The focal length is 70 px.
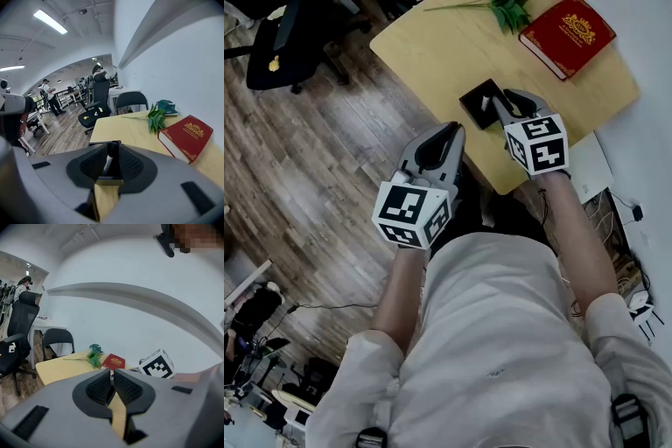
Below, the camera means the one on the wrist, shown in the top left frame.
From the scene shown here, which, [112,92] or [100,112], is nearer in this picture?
[100,112]

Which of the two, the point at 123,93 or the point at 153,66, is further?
the point at 123,93

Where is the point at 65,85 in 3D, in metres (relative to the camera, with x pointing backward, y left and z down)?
(-3.901, 3.251, -1.810)

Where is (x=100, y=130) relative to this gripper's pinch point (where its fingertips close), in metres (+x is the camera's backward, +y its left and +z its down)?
(-0.284, 0.063, 0.060)

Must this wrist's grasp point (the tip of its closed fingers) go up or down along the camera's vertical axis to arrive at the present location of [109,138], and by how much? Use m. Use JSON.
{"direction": "down", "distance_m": 0.084}

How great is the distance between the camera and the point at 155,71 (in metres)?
0.570

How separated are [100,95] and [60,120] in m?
2.194

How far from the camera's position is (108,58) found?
3393 millimetres

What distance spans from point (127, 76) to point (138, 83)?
2.916ft

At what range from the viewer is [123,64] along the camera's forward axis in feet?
6.068

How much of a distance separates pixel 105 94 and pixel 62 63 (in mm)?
3316

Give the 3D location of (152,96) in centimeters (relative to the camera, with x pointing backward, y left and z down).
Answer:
(-74.8, -50.7, -20.3)

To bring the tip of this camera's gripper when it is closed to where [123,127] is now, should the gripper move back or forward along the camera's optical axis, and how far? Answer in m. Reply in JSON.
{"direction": "forward", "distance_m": 0.269}

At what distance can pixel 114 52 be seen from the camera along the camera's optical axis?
2.268m

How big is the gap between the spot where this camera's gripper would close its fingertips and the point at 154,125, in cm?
27.4

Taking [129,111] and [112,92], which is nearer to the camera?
[112,92]

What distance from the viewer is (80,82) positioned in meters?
4.045

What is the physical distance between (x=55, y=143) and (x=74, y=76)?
4.026m

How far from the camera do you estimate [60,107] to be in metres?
3.240

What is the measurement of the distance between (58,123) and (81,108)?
1251mm

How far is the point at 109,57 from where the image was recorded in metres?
3.346

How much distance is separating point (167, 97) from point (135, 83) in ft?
3.049

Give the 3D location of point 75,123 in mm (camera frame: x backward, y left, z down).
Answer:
(-1922, 1150, 351)

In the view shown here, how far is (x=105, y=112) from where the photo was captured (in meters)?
1.191

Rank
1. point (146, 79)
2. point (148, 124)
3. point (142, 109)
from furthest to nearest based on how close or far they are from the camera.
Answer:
point (142, 109) > point (146, 79) > point (148, 124)

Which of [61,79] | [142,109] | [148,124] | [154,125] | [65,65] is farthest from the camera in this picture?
[61,79]

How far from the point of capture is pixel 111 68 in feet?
12.242
